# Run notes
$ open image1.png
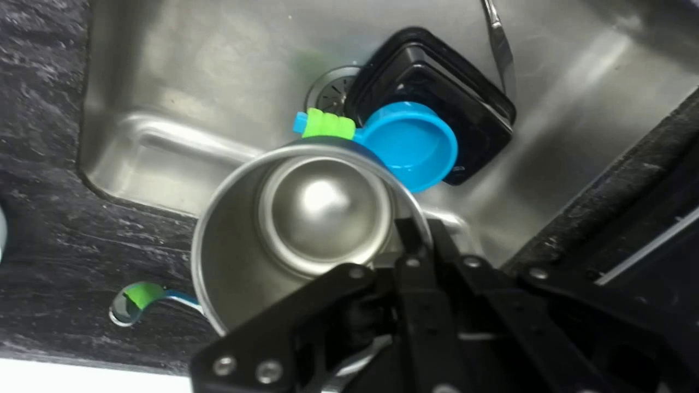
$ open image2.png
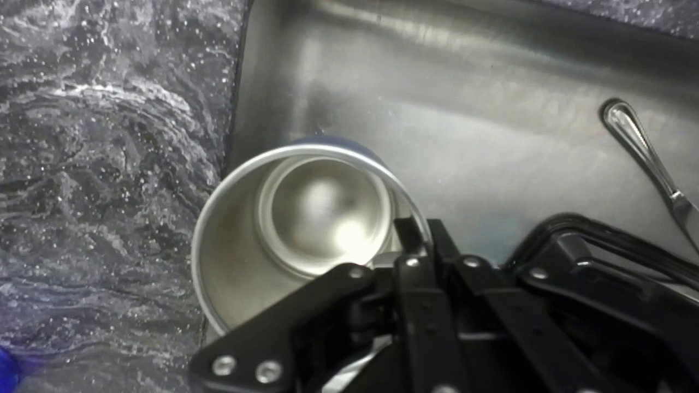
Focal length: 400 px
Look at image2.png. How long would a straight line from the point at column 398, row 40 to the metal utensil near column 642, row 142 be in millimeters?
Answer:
227mm.
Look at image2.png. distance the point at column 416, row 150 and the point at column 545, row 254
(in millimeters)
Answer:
153mm.
